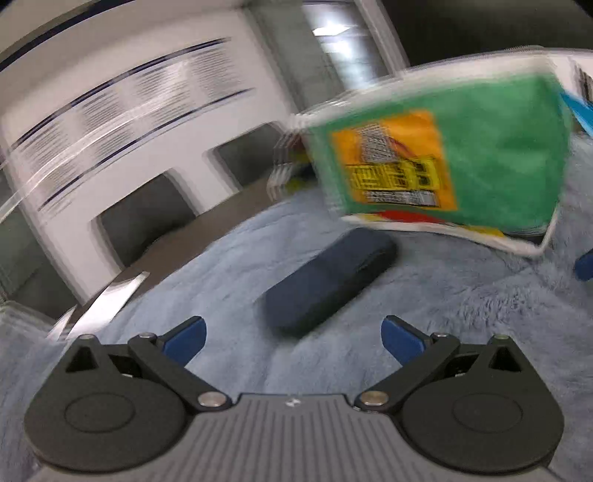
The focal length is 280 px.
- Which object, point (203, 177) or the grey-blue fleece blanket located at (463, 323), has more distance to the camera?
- point (203, 177)
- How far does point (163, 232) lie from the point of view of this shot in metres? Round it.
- 1.1m
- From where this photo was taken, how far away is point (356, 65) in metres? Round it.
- 2.3m
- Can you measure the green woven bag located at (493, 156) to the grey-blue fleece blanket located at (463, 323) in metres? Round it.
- 0.1m
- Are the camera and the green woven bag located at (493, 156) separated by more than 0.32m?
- no
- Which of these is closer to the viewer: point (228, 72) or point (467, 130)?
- point (467, 130)
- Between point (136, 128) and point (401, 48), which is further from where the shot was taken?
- point (136, 128)
